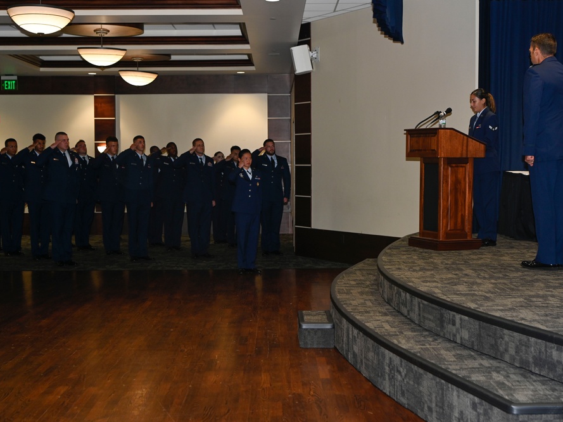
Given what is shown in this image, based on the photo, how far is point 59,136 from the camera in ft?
24.7

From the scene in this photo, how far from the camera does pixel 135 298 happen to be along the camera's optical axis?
587 centimetres

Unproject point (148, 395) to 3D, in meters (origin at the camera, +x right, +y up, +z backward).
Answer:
(-0.71, -0.98, -3.32)

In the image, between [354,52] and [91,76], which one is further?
[91,76]

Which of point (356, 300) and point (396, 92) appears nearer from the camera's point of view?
point (356, 300)

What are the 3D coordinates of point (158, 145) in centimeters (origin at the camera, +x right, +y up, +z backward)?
(-241, 129, -1225)

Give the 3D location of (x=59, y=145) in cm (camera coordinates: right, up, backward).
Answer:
(-267, 78, -748)

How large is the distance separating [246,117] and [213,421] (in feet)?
31.7

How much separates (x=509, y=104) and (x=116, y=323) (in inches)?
173

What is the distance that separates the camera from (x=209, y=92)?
12197mm

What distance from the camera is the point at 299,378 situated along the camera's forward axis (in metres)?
3.61

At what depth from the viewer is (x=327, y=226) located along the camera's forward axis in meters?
8.52

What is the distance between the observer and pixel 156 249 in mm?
9633

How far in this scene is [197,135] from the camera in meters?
12.2

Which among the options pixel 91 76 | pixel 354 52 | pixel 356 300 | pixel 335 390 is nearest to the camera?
pixel 335 390

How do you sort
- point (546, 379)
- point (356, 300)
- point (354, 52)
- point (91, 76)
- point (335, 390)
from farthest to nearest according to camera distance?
point (91, 76)
point (354, 52)
point (356, 300)
point (335, 390)
point (546, 379)

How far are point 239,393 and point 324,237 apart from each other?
17.4 ft

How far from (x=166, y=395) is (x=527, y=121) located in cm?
285

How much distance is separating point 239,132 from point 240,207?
5353 mm

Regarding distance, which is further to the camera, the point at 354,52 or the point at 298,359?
the point at 354,52

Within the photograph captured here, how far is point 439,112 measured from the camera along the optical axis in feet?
16.4

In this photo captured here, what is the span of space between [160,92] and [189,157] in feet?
14.2

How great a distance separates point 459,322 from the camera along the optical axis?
10.6 ft
